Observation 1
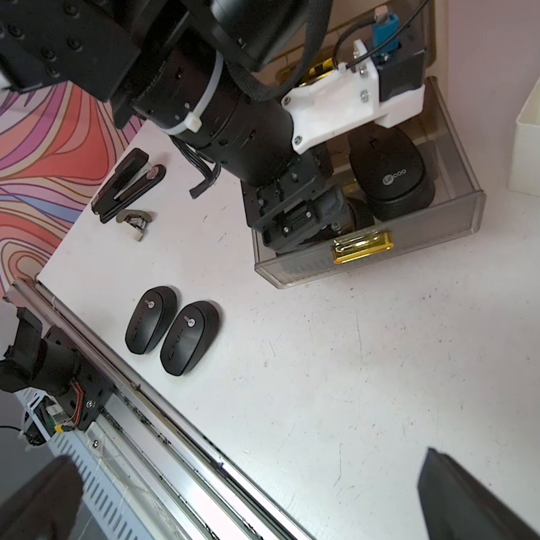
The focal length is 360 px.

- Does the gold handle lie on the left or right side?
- Right
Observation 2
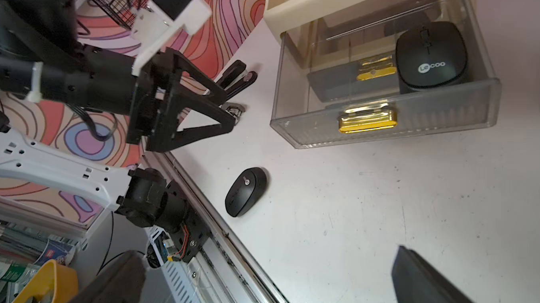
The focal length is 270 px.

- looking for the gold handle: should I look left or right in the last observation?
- Right
